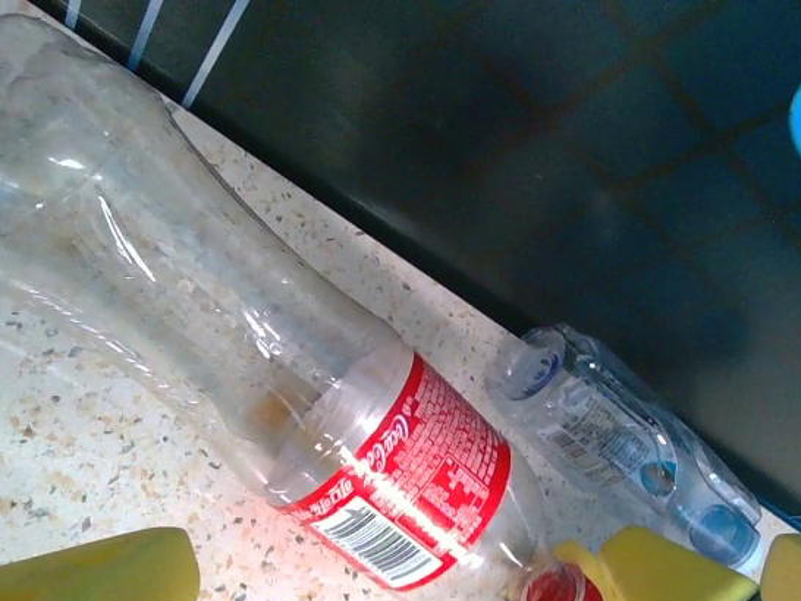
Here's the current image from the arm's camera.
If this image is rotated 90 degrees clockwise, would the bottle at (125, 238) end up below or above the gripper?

above

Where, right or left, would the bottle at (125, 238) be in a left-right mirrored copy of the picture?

right

